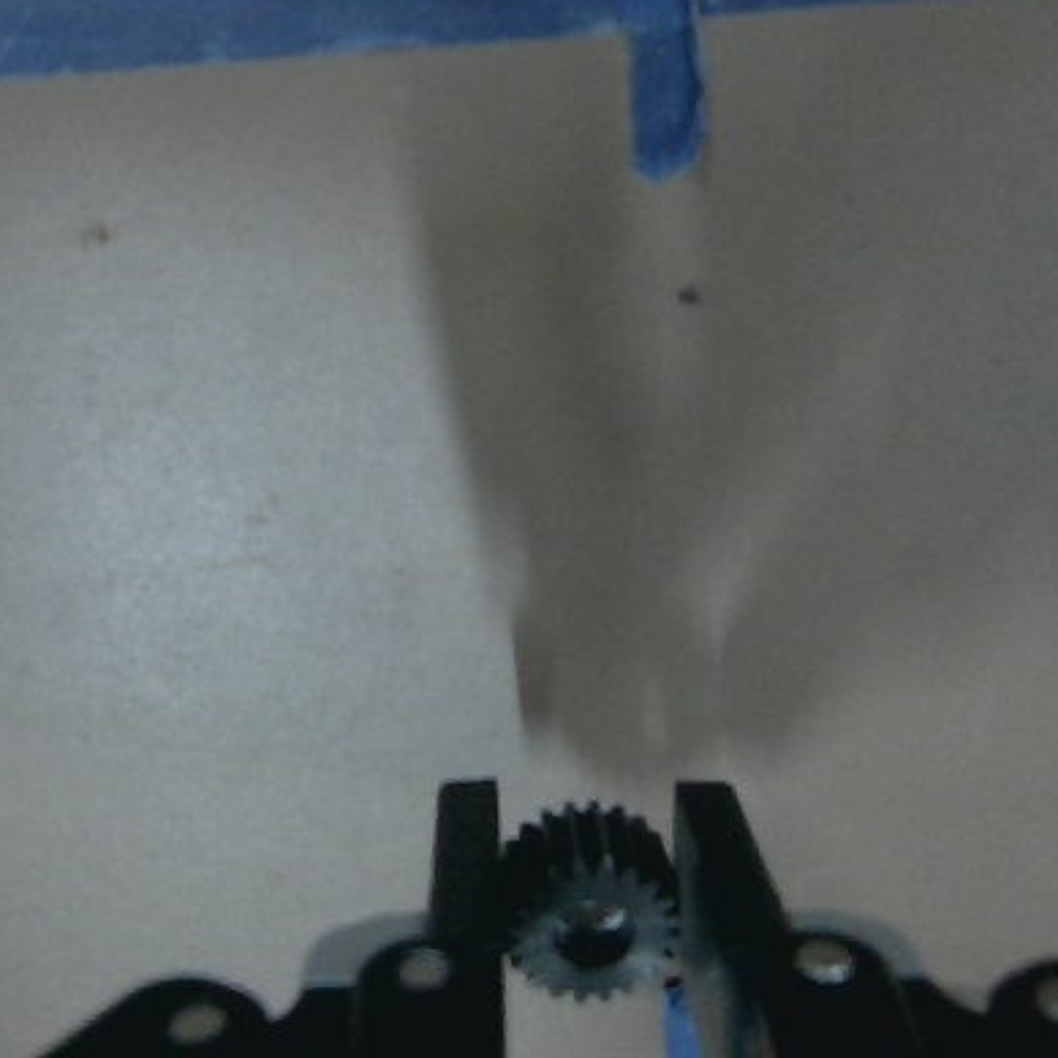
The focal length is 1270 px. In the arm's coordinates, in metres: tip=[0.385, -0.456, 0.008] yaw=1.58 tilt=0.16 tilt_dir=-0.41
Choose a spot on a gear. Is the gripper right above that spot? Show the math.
Gear: at (586, 868)
Spot straight below the gripper: (585, 860)
Offset right in the picture ≈ 0.000 m
Offset up in the picture ≈ 0.009 m
Picture right, in the arm's axes = (cos(yaw), sin(yaw)) = (cos(1.58), sin(1.58)) = (-0.009, 1.000)
Picture up, in the arm's axes = (-sin(yaw), cos(yaw)) = (-1.000, -0.009)
Move = offset right * picture right + offset up * picture up = 0.000 * (-0.009, 1.000) + 0.009 * (-1.000, -0.009) = (-0.009, 0.000) m
Target = tip + move = (0.385, -0.456) + (-0.009, 0.000) = (0.376, -0.456) m
Distance to move = sqrt((-0.009)^2 + 0.000^2) = 0.009 m
Lined up (within 0.02 m)? 0.009 < 0.02, so yes
